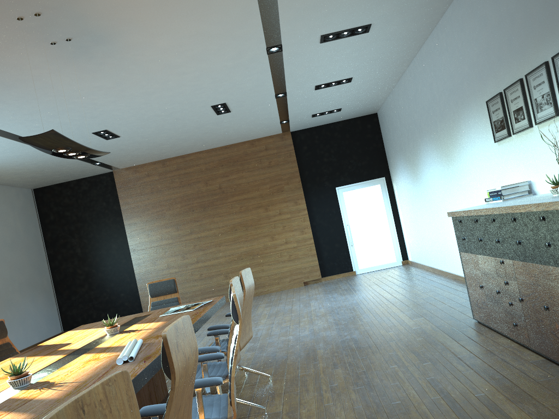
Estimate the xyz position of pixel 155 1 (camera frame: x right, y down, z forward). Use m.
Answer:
(-1.14, -2.11, 4.43)

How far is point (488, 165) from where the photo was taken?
5.87 metres

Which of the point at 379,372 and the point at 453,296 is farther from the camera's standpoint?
the point at 453,296

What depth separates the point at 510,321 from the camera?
4303 millimetres

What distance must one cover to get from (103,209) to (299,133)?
5146 mm

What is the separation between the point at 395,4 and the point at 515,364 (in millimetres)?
4140

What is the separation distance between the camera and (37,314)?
11.1m

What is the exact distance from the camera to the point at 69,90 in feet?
20.1

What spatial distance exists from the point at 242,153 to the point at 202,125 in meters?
2.45

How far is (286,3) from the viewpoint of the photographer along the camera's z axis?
16.4 ft

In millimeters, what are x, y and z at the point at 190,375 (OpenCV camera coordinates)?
(-403, 649, 2181)

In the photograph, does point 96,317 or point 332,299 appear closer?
point 332,299

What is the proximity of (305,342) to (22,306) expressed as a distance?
24.7 feet

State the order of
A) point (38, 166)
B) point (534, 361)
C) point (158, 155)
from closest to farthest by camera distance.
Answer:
point (534, 361) → point (38, 166) → point (158, 155)

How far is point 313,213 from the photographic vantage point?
1170 centimetres

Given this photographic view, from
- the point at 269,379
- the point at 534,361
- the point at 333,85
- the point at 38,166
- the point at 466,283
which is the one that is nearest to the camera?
the point at 534,361

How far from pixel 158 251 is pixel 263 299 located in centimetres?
294

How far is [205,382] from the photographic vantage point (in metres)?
2.71

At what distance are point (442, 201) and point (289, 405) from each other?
17.0 feet

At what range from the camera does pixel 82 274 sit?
1195 cm

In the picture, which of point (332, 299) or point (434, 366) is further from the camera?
point (332, 299)

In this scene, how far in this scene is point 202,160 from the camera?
460 inches

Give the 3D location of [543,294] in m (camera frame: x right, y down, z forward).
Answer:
(1.95, 0.47, 3.57)
